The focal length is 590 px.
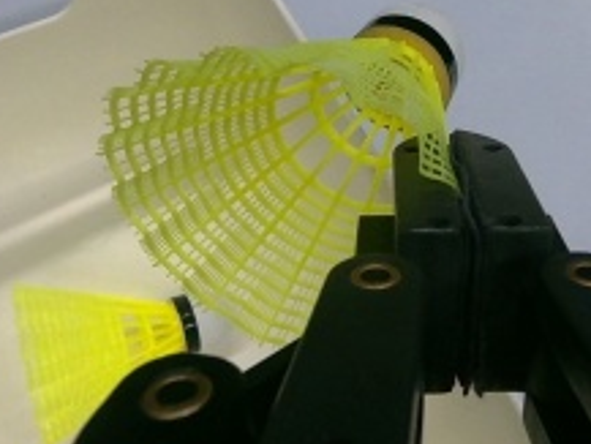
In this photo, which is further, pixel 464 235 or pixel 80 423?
pixel 80 423

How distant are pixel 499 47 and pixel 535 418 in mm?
299

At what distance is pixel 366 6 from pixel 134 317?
20.8cm

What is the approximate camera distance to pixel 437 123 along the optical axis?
11.4 cm

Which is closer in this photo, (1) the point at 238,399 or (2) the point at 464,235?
(1) the point at 238,399

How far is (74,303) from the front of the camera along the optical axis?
0.288 metres

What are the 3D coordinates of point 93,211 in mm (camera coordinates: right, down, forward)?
(-93, -5, 300)

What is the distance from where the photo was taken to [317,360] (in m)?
0.065

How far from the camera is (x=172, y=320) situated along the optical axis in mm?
283

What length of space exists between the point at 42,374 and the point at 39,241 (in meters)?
0.060

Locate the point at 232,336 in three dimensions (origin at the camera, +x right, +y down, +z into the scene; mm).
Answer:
(-27, 53, 284)

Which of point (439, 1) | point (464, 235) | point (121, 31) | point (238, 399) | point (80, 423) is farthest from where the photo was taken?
point (439, 1)

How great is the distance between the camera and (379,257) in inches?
3.26

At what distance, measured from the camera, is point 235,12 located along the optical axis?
214mm

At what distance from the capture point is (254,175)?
0.151 meters

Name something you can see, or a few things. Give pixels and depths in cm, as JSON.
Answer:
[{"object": "held shuttlecock", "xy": [265, 175], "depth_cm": 15.2}]

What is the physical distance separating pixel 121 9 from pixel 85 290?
127 millimetres

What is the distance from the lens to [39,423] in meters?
0.275
